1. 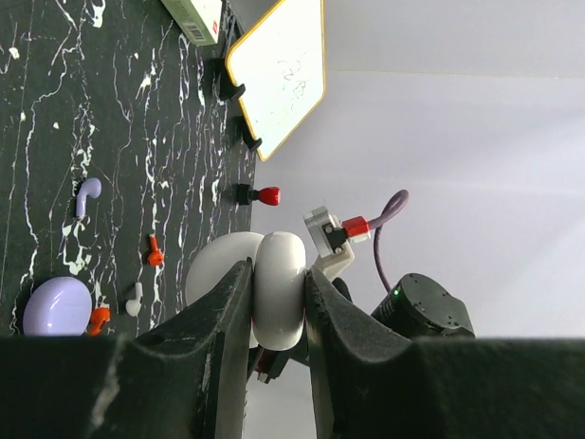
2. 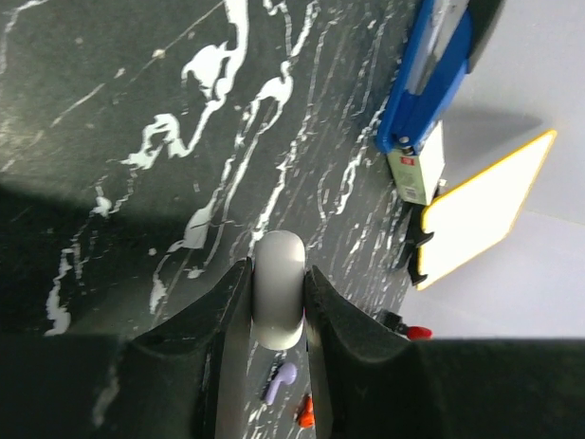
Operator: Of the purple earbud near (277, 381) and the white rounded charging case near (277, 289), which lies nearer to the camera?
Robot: The white rounded charging case is the nearer one.
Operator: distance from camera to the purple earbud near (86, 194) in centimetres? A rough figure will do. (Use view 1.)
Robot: 28 cm, roughly.
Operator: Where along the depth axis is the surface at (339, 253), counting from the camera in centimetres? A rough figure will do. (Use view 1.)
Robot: That's 32 cm.
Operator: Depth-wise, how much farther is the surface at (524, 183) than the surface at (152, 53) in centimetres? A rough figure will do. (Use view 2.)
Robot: That's about 46 cm.
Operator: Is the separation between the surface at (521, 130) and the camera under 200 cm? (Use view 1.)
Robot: yep
